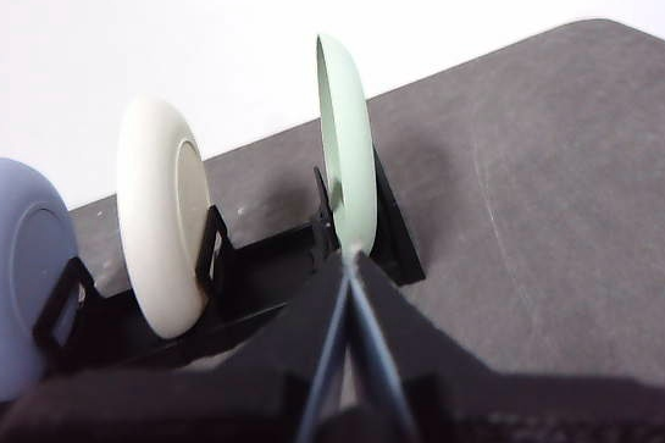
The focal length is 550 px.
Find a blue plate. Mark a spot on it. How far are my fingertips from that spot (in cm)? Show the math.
Where the fingertips would meet: at (350, 265), depth ≈ 13.4 cm
Blue plate: at (15, 239), depth ≈ 42.1 cm
Ahead = object depth - fingertip depth = 42.1 - 13.4 = 28.7 cm
Right of the fingertips ≈ -25.6 cm
Down from the fingertips ≈ 3.5 cm
Total distance = sqrt(ahead^2 + right^2 + down^2) = sqrt(28.7^2 + (-25.6)^2 + 3.5^2) = 38.6 cm
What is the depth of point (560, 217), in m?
0.461
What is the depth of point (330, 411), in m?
0.101
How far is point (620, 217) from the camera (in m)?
0.437
